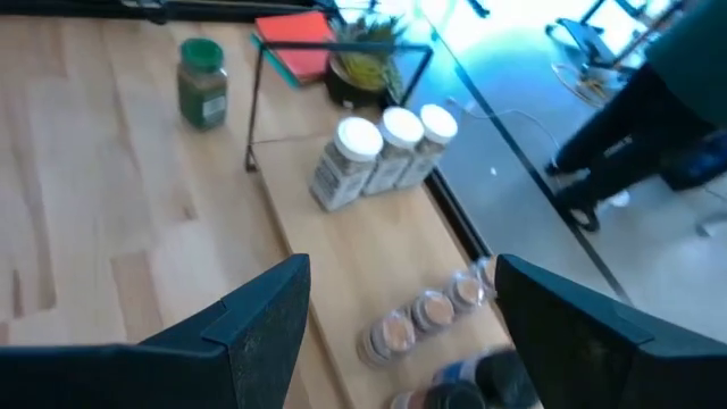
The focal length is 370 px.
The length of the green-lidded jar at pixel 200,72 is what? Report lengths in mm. 107 mm.
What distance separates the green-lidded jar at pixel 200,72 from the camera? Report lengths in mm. 392 mm.
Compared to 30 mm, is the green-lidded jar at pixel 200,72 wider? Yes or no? Yes.
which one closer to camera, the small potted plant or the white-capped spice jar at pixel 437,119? The white-capped spice jar.
